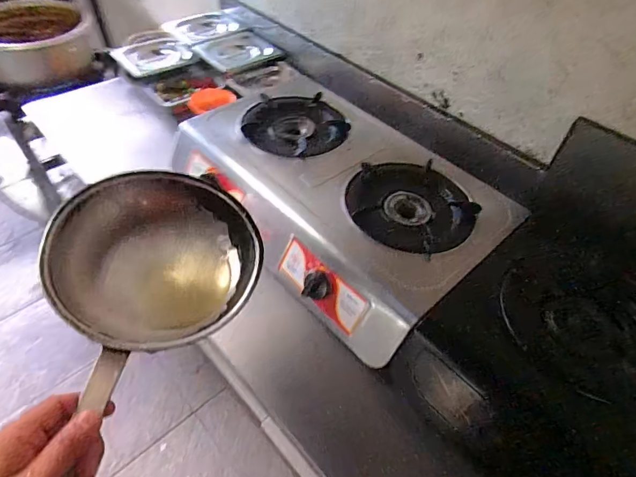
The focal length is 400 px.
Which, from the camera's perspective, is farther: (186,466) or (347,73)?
(186,466)

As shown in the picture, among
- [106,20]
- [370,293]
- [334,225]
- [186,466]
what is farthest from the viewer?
[106,20]

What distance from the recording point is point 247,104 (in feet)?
2.75

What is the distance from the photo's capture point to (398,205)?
68.3 cm

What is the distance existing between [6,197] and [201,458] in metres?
1.30

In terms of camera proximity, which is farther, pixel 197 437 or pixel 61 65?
pixel 61 65

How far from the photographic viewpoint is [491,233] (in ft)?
2.06

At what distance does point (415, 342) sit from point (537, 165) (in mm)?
405

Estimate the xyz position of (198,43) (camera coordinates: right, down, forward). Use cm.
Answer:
(-31.8, -51.6, 106.8)

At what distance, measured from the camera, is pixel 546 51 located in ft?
2.12

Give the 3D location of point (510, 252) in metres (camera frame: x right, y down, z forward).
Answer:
(0.288, 0.020, 0.603)

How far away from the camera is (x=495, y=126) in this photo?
74.8 centimetres

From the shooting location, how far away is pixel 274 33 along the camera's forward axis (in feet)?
3.44

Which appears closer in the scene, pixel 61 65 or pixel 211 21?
pixel 211 21

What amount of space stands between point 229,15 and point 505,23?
77.7 centimetres

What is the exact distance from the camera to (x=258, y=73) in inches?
39.38

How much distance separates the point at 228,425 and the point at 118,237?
1.07 meters

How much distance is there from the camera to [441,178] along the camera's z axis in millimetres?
711

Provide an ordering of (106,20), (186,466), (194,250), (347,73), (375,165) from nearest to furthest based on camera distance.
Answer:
(194,250)
(375,165)
(347,73)
(186,466)
(106,20)

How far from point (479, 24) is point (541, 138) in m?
0.23

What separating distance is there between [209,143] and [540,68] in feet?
1.93

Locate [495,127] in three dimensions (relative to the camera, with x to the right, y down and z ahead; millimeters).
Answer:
(329, -206, 747)

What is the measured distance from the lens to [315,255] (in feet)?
2.05
